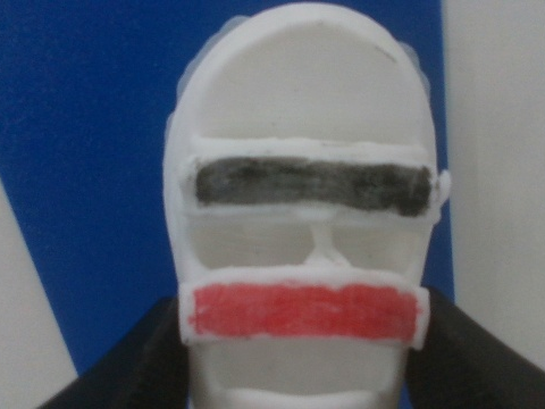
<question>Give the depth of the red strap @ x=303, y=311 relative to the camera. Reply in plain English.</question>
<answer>The camera depth at the red strap @ x=303, y=311 is 8.7 centimetres.</answer>
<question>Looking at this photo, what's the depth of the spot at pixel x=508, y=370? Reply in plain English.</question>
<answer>In camera coordinates, the spot at pixel x=508, y=370 has a depth of 8.0 centimetres.</answer>
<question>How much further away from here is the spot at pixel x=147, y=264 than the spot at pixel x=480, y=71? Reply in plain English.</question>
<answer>Along the optical axis, the spot at pixel x=147, y=264 lies beyond the spot at pixel x=480, y=71 by 2.4 centimetres.</answer>
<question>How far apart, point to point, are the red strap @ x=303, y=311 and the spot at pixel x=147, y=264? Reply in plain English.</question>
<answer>The distance of the red strap @ x=303, y=311 from the spot at pixel x=147, y=264 is about 7.5 centimetres.</answer>
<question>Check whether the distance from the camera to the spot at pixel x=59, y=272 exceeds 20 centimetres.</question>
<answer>no</answer>
